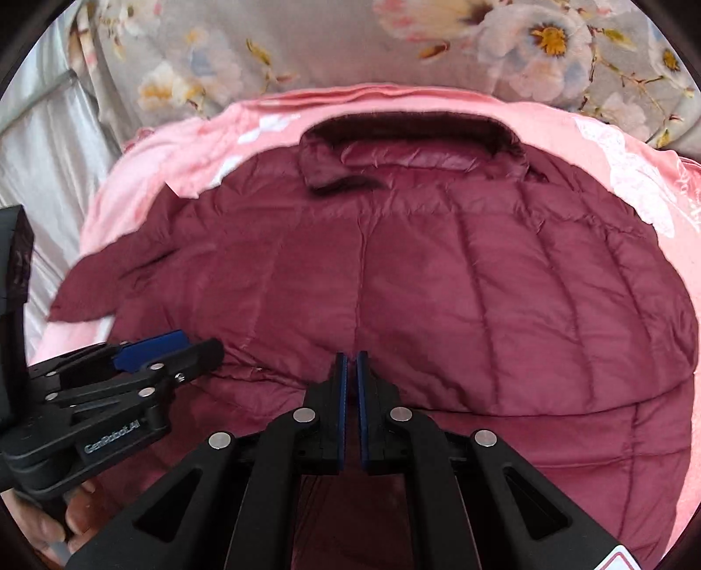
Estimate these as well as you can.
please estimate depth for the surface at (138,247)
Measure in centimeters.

Roughly 25.8 cm.

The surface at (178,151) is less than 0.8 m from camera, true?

Yes.

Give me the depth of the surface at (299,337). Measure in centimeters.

Roughly 15.5 cm.

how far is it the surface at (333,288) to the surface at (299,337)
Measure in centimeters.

Roughly 3.6 cm.

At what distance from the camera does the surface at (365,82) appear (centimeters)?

Roughly 35.9 cm.

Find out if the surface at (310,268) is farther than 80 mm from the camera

Yes.

